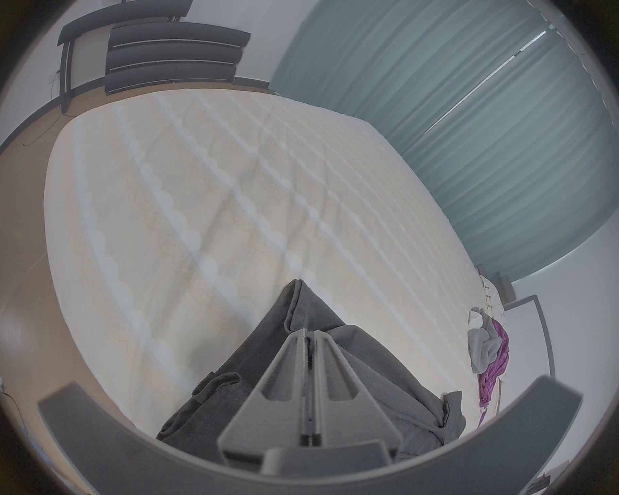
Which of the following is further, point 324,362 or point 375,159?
point 375,159

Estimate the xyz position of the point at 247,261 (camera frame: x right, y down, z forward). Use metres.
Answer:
(-0.062, 0.014, 0.166)

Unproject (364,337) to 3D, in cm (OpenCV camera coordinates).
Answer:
(6.5, 10.6, 18.0)

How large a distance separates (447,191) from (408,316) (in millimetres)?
1465

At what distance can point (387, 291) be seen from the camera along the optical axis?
260mm

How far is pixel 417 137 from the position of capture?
43.01 inches

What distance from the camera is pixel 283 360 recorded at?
6.5 cm

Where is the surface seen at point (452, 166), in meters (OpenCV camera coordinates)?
(1.153, -0.658, 1.037)

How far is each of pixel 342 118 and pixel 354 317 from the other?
0.847 metres

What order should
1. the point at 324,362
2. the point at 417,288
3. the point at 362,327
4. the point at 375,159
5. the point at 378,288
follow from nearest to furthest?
1. the point at 324,362
2. the point at 362,327
3. the point at 378,288
4. the point at 417,288
5. the point at 375,159

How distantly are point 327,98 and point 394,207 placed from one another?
159.2 cm

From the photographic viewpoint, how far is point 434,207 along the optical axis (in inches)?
33.66

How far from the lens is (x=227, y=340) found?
0.125 m

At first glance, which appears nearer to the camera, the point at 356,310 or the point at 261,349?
the point at 261,349

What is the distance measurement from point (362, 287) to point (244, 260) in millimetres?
164

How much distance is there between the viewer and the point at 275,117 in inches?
13.33

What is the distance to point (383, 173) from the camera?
543 millimetres

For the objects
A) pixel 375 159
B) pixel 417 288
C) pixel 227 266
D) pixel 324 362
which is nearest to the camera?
pixel 324 362

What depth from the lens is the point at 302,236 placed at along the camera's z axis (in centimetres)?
21.7

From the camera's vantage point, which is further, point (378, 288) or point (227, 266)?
point (378, 288)

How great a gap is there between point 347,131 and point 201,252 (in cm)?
67.8

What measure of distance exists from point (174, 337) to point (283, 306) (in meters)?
0.102

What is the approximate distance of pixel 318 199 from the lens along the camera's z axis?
0.877 ft
